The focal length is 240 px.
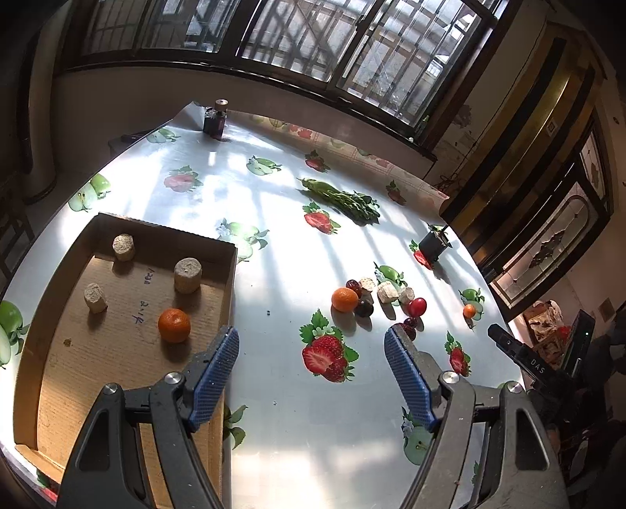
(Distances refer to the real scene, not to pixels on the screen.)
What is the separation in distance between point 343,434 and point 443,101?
5.242 ft

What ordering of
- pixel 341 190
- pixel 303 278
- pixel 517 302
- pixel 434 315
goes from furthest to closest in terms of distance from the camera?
pixel 517 302 > pixel 341 190 > pixel 434 315 > pixel 303 278

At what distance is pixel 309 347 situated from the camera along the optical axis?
26.6 cm

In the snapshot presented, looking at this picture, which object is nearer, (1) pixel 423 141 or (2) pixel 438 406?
(2) pixel 438 406

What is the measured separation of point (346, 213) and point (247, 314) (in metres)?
0.325

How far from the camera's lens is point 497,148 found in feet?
3.379

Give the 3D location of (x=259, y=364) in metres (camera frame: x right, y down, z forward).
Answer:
(-0.054, 0.104, 0.230)

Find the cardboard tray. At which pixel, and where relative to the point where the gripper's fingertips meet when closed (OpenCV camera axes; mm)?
[116,313], offset (-204, 17, 56)

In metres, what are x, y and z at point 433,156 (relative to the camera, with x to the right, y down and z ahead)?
(0.759, -0.670, 1.263)

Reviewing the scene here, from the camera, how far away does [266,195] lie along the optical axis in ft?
1.402

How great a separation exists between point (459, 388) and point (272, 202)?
16.09 inches

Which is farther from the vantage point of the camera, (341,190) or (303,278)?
(341,190)

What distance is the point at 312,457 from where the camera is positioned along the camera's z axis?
0.590ft

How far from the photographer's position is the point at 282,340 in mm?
258

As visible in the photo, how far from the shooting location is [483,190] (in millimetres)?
1151

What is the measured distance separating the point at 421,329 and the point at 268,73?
4.450ft

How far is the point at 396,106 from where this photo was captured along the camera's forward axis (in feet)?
3.756

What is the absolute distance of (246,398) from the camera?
20.0cm
